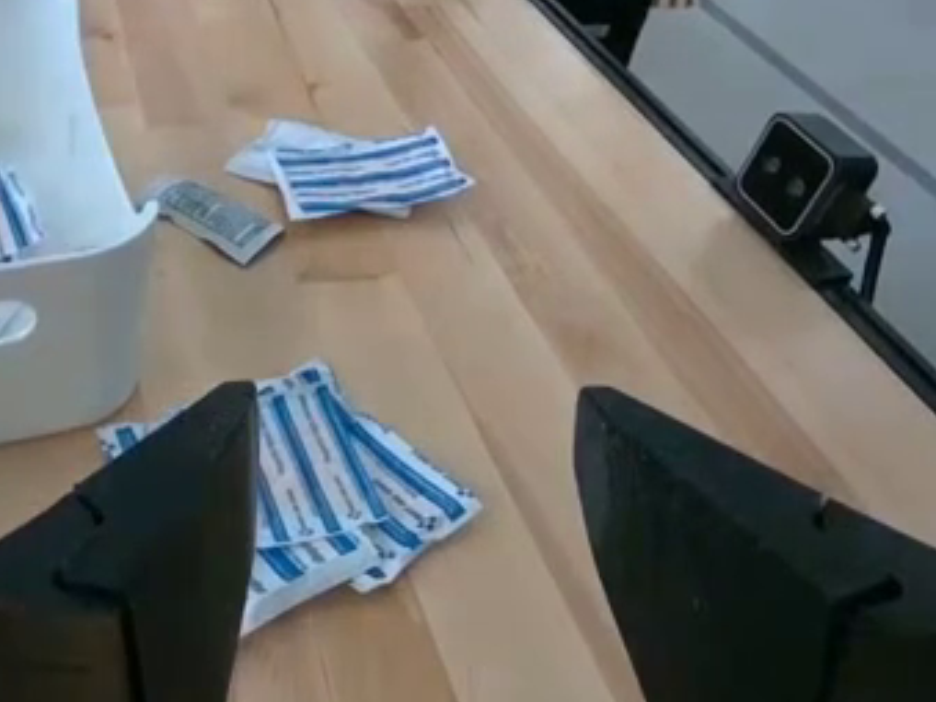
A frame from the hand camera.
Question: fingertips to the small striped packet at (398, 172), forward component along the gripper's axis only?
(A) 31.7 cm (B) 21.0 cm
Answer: A

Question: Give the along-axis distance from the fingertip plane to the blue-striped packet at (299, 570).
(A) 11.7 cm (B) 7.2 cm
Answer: A

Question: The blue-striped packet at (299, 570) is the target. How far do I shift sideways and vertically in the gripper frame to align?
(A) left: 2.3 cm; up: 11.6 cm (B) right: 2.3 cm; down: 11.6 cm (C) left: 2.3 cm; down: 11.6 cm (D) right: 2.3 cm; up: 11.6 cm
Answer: C

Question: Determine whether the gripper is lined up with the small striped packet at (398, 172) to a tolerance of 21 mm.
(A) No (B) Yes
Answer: A

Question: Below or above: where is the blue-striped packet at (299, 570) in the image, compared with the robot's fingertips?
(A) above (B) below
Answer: B

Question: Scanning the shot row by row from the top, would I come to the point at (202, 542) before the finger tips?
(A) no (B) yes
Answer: A

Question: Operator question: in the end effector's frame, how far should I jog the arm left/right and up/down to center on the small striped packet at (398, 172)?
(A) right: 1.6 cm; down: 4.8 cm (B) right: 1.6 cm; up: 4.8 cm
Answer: A

